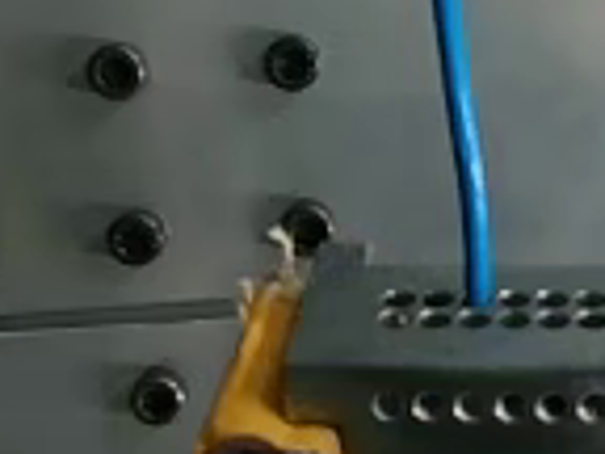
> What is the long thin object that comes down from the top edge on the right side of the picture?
It is a blue wire or cable.
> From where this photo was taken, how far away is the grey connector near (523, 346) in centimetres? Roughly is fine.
The depth of the grey connector near (523, 346) is 11 centimeters.
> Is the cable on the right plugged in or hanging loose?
Plugged in
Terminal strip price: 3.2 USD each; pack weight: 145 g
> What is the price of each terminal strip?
Each terminal strip costs 3.2 USD.
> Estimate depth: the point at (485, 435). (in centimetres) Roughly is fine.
From the viewpoint of this photo, the point at (485, 435) is 11 centimeters away.
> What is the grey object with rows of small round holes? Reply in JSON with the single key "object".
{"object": "connector block"}
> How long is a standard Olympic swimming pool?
A standard Olympic swimming pool is 50 metres long.
